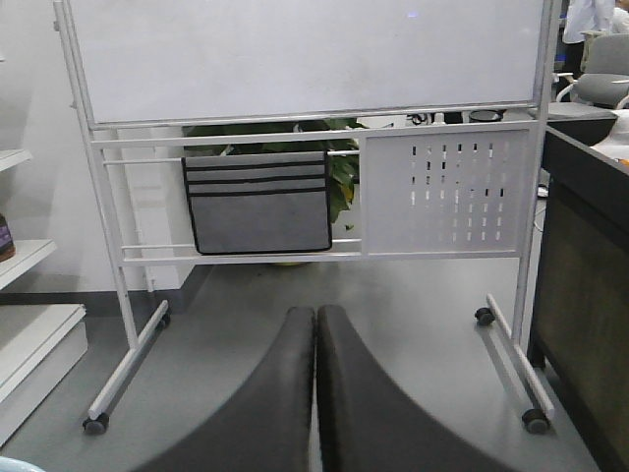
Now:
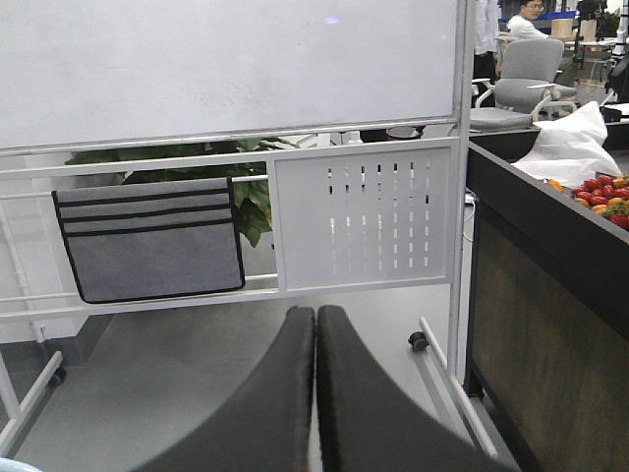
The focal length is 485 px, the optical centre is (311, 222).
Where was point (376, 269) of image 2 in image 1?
[450, 240]
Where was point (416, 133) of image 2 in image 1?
[496, 116]
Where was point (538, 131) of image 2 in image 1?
[615, 118]
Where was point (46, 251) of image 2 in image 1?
[161, 212]
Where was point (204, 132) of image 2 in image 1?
[309, 111]
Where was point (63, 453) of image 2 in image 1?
[171, 380]
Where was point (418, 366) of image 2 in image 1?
[483, 338]
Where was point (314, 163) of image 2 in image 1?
[400, 141]
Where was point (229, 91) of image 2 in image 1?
[331, 76]
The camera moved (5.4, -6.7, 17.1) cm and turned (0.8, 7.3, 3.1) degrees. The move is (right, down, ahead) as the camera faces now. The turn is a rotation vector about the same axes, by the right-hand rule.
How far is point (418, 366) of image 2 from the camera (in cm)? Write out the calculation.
Same point in image 1: (483, 338)
Lens distortion: small
With the camera's turn undone = (483, 338) rotated by (-0.8, -7.3, -3.1) degrees = (422, 333)
Shift in y = 333 - 366 = -33 px
Pixels from centre = 333 - 222 = 111 px
Depth = (focal length × move down - pixels from centre × move ahead) / shift = (485 × (-6.7) - 111 × 17.1) / (-33) = (-3249.5 - 1898.1) / (-33) = -5147.6 / (-33) = 156.0 cm
